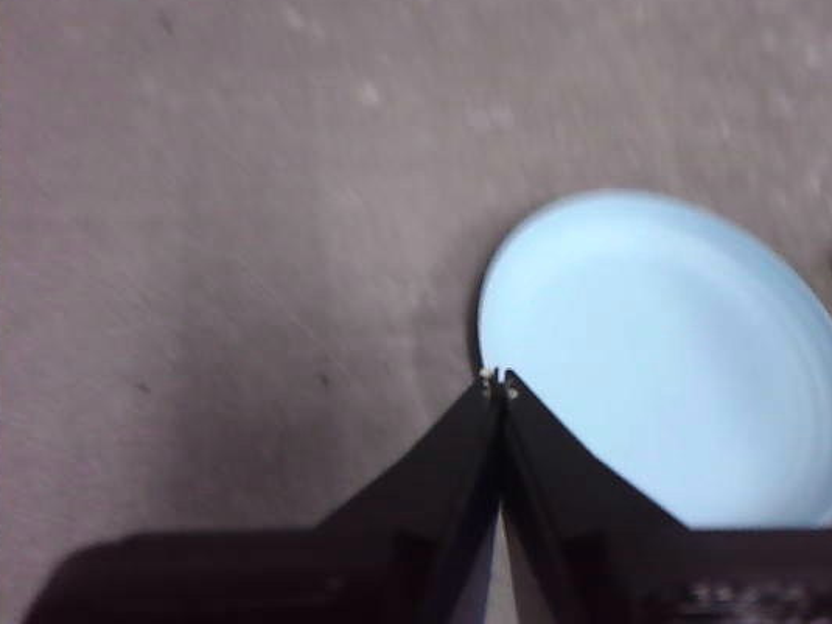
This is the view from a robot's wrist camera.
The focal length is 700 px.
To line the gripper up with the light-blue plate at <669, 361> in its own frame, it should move 0.088 meters right and 0.109 meters down.
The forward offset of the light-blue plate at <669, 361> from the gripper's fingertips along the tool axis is 0.207 meters.
